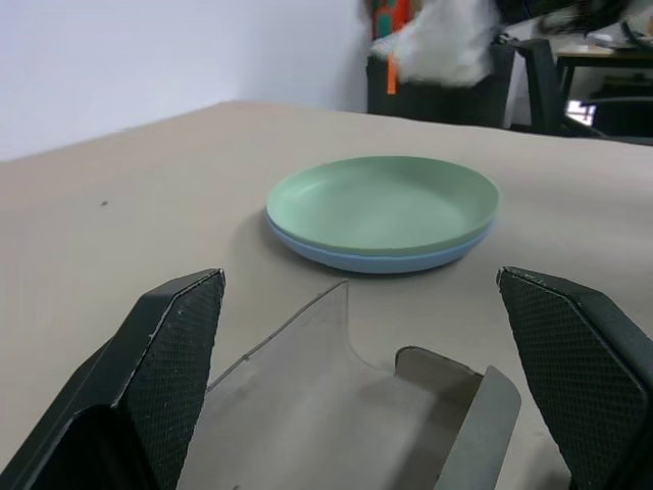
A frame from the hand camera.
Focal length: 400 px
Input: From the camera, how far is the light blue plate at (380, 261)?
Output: about 27.0 centimeters
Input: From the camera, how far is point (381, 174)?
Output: about 41.9 centimeters
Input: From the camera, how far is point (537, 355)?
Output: about 8.4 centimeters
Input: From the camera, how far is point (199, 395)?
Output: about 8.3 centimeters
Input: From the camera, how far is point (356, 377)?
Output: about 21.3 centimeters
